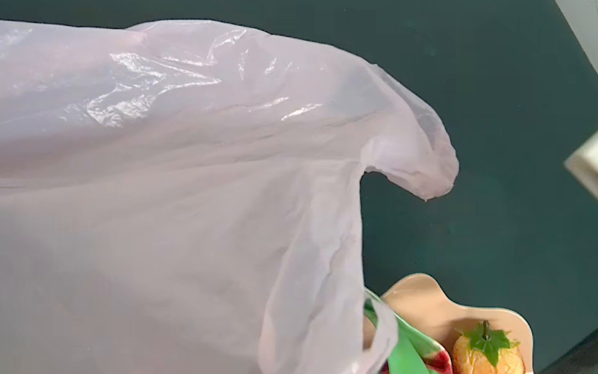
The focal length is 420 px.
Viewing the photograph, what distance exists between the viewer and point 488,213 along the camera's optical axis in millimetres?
455

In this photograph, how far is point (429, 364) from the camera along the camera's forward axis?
29.4 cm

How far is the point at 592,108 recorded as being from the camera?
59.1 cm

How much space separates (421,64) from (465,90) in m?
0.064

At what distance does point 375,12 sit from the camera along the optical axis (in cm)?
51.4

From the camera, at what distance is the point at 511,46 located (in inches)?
22.86

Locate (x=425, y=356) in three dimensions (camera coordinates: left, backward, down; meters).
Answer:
(-0.090, -0.296, 0.112)

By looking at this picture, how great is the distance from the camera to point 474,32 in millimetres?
565

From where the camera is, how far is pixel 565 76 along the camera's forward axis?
59.8 centimetres

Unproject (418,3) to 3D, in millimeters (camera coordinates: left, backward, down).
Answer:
(-154, -548, -220)

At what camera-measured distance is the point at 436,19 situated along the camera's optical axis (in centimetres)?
54.7

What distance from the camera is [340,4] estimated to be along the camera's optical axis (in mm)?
498

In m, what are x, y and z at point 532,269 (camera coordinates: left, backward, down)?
(-0.252, -0.447, 0.083)
